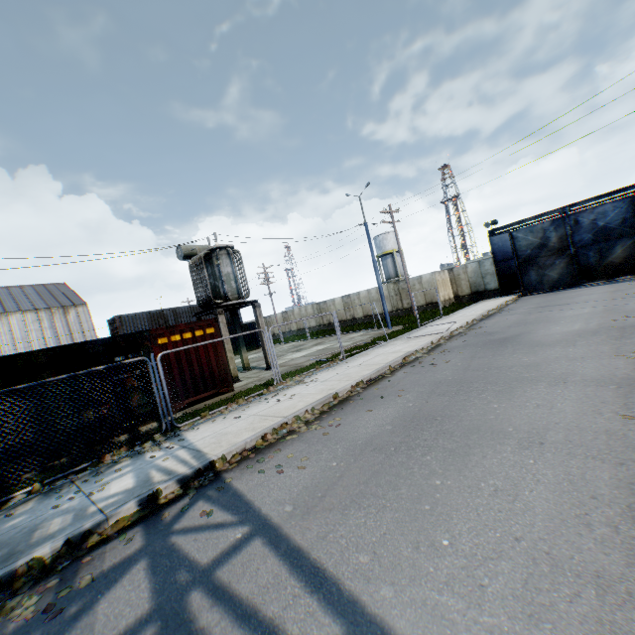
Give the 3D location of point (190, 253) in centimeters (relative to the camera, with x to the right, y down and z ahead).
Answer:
(-677, -340, 1686)

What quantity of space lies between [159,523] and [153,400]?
6607 mm

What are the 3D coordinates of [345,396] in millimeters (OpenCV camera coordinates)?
(792, 2209, 8891)

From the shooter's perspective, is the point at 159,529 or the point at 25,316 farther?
the point at 25,316

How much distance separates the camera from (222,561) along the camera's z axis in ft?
11.6

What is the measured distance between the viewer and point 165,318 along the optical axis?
29922mm

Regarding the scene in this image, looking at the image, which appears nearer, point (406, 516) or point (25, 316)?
point (406, 516)

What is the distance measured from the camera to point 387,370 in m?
10.7

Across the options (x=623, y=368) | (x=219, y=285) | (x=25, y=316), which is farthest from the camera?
(x=25, y=316)

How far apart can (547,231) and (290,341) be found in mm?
24046

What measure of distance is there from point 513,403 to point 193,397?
9.87 m

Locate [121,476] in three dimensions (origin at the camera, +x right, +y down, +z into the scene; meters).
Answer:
(-3.85, 3.12, 6.23)

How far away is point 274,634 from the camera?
2.56 m

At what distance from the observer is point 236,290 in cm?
1546

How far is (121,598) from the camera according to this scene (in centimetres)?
333

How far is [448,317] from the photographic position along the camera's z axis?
21.1 m

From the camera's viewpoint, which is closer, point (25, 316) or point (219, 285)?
point (219, 285)

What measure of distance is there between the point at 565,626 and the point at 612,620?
0.30 metres

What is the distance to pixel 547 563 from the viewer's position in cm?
263

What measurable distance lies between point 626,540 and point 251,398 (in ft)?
28.9

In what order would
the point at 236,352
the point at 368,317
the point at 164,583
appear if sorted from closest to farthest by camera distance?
the point at 164,583 → the point at 236,352 → the point at 368,317

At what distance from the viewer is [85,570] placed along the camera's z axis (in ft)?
12.9

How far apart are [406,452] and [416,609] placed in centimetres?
257
